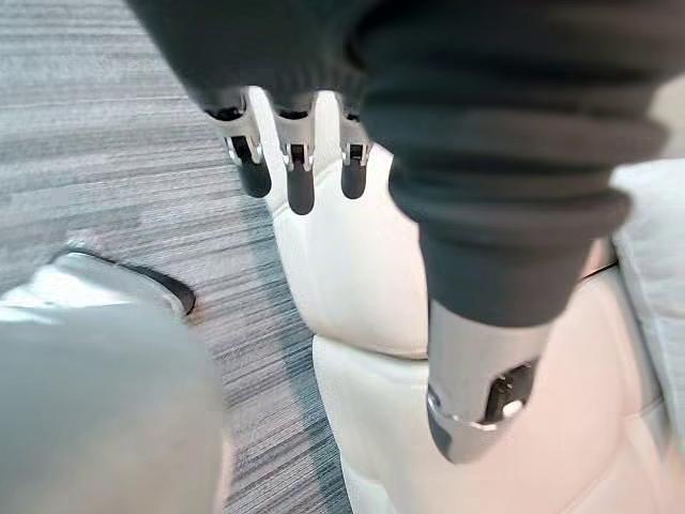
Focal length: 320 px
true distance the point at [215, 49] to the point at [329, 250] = 12 in.
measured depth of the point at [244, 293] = 24 in.
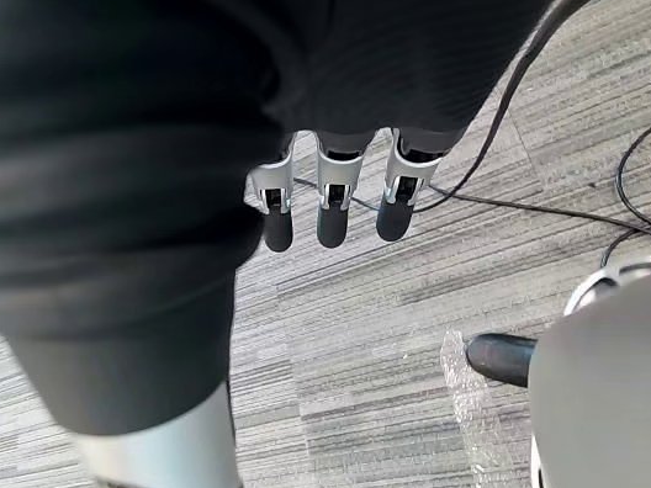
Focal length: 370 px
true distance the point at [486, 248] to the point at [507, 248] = 1 in.
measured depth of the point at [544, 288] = 22 in.
